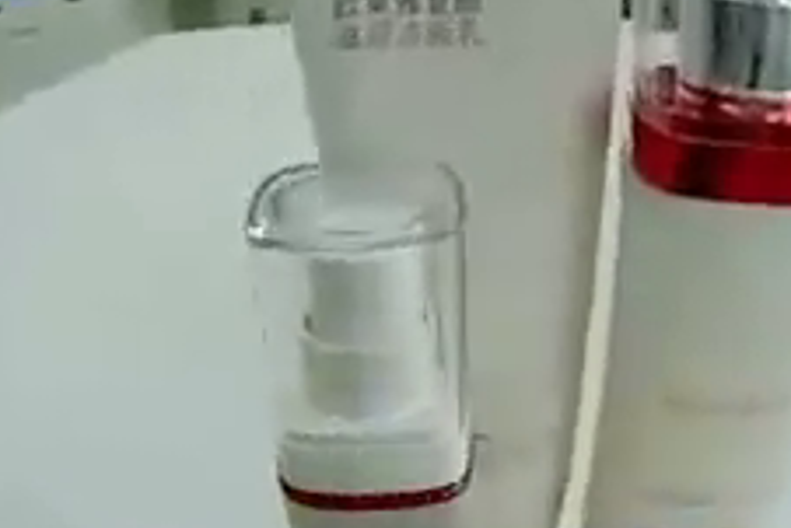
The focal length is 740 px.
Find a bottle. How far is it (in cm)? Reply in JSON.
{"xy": [355, 250], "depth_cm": 8.7}
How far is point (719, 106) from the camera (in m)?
0.092
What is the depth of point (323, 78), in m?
0.111
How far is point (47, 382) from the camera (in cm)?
28.3
